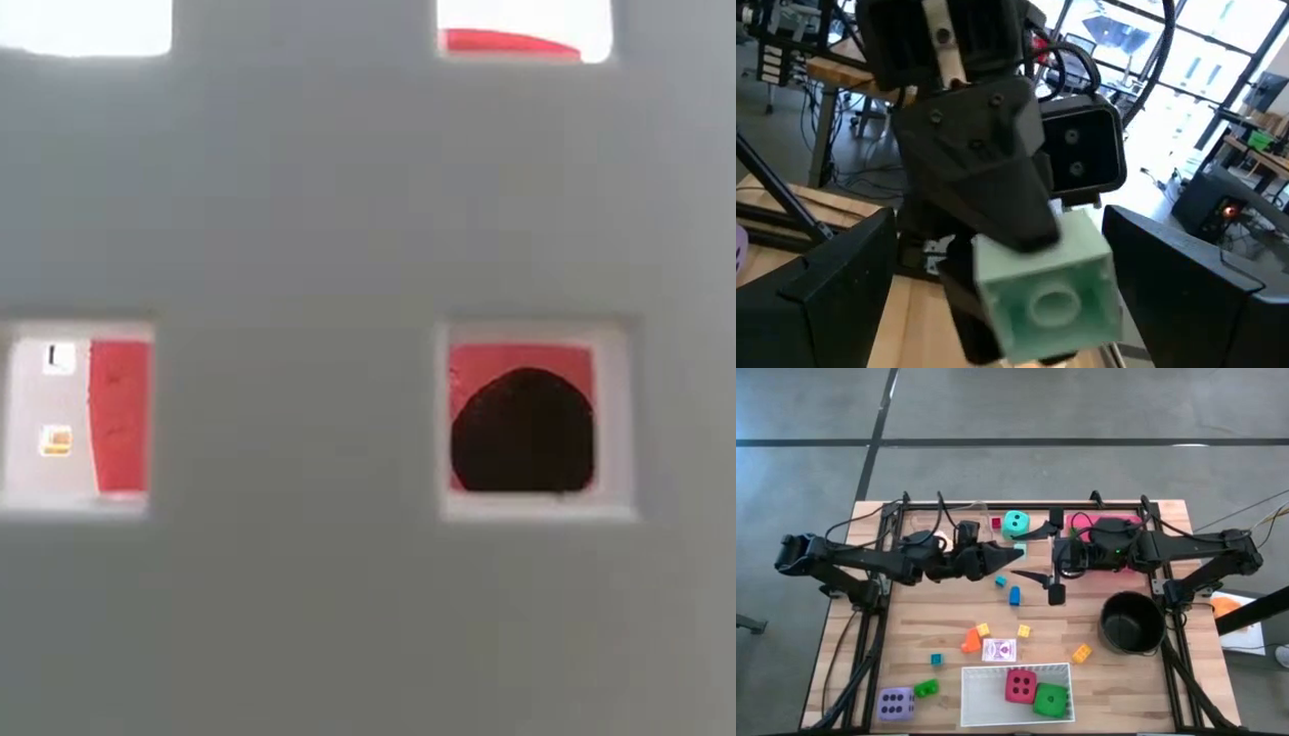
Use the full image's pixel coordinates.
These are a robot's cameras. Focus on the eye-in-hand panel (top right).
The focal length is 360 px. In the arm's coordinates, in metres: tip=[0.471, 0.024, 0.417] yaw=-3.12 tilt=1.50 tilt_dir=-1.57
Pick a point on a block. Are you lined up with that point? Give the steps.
Block: at (1049, 285)
Spot straight below the gripper: (1009, 227)
Error right in the picture ≈ 0.005 m
Error up in the picture ≈ -0.027 m
Picture right, in the arm's axes = (cos(yaw), sin(yaw)) = (cos(-3.12), sin(-3.12)) = (-1.000, -0.022)
Picture up, in the arm's axes = (-sin(yaw), cos(yaw)) = (0.022, -1.000)
Move = error right * picture right + error up * picture up = 0.005 * (-1.000, -0.022) + (-0.027) * (0.022, -1.000) = (-0.006, 0.027) m
Goal = tip + move = (0.471, 0.024) + (-0.006, 0.027) = (0.465, 0.051) m
Length of the move = sqrt((-0.006)^2 + 0.027^2) = 0.028 m
Lined up (within 0.02 m)? 0.028 >= 0.02, so no
